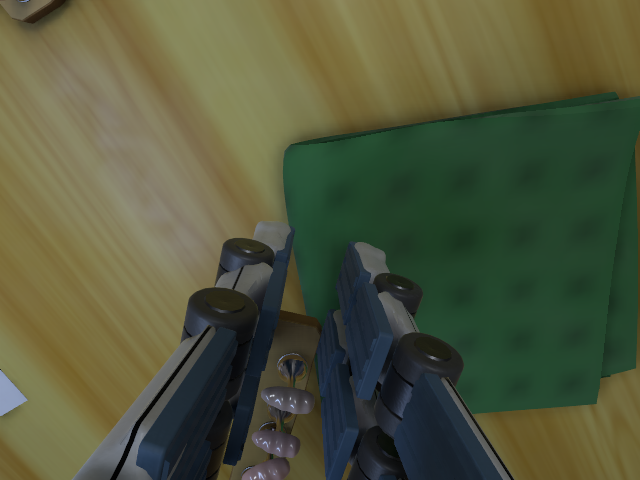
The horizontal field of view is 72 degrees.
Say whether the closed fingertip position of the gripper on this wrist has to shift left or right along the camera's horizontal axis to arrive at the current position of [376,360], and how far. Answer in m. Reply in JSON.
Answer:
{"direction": "right", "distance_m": 0.018}

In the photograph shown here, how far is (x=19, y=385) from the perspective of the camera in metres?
0.245

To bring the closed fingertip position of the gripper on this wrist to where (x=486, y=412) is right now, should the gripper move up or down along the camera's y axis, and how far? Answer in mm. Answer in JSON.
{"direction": "down", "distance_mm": 67}

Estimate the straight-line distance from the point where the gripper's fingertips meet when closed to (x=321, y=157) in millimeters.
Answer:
76

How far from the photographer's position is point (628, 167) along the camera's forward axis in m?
0.193

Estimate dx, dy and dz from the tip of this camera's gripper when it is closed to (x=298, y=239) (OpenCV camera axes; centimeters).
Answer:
(-0.5, -2.6, 6.1)

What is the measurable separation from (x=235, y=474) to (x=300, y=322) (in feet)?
0.258

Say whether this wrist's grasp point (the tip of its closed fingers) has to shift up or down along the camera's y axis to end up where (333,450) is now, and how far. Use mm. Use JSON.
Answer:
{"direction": "down", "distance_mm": 28}

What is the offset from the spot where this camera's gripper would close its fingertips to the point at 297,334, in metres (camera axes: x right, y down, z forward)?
(-0.004, 0.010, 0.022)

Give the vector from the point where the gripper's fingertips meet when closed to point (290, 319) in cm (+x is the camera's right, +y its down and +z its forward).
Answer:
(-0.6, 0.4, 2.1)

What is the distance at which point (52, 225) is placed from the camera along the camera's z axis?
0.215m

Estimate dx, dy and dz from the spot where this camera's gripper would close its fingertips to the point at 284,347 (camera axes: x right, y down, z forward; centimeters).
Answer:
(-0.9, 1.5, 2.3)

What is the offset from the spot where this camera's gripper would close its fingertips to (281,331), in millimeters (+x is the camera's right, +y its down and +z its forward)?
(-10, 9, 21)

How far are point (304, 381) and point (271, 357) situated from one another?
1.7 centimetres

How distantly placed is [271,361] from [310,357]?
0.60 inches

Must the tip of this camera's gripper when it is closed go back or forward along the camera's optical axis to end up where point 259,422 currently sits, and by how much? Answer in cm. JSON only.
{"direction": "forward", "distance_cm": 3.5}

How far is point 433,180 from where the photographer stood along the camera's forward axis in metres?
0.196

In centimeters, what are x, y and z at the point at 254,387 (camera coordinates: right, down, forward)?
(-1.7, 3.8, 11.5)

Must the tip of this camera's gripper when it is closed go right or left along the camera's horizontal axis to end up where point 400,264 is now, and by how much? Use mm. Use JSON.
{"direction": "right", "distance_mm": 43}

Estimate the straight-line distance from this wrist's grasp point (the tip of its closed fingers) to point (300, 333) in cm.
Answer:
2.4
